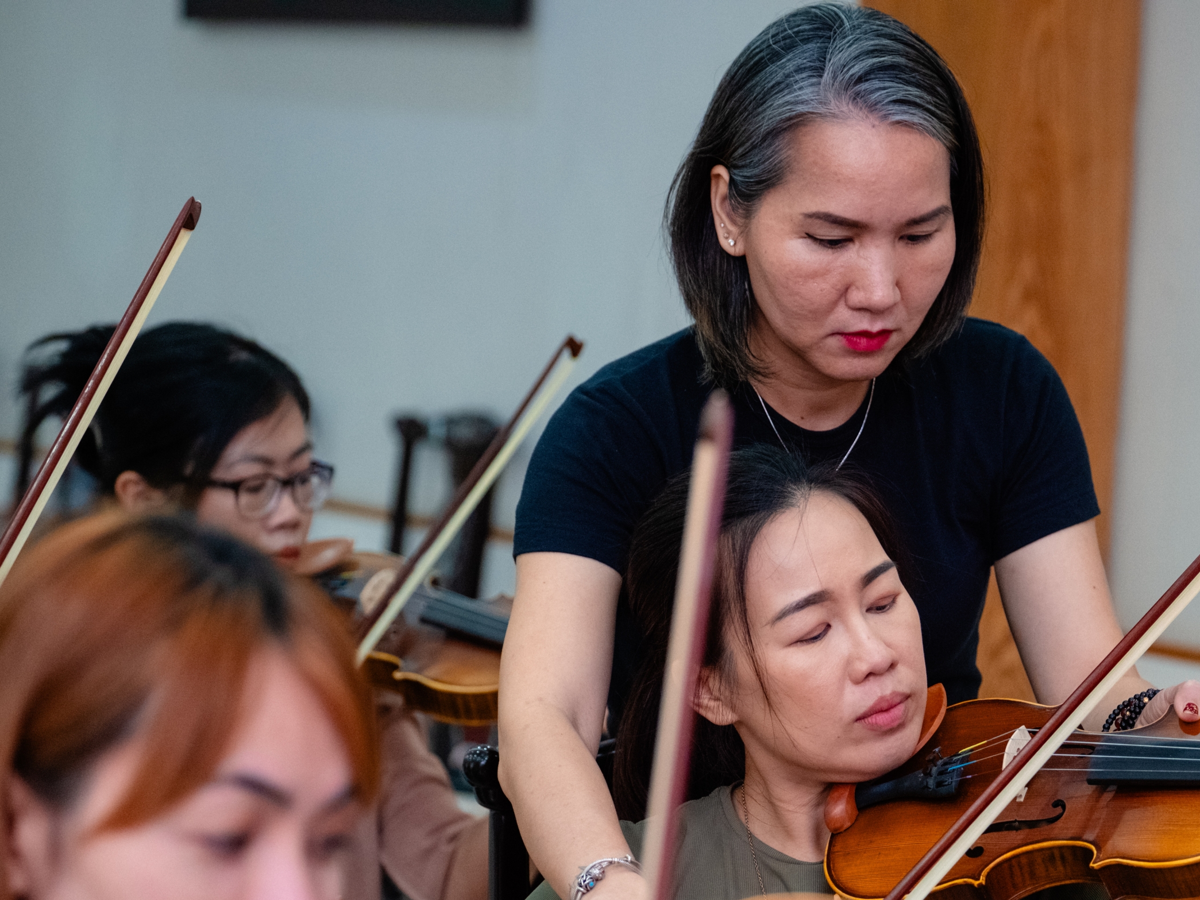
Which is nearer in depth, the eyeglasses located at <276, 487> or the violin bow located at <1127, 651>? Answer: The violin bow.
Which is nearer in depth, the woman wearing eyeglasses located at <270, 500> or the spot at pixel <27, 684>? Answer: The spot at pixel <27, 684>.
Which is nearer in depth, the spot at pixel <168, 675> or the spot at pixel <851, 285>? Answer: The spot at pixel <168, 675>.
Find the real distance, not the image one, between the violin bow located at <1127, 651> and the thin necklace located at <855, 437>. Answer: 0.32 m.
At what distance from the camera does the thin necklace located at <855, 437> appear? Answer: 2.02 m.
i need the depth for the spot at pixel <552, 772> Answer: 1.81 m.
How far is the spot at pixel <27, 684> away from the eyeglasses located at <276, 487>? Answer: 1.03 m.
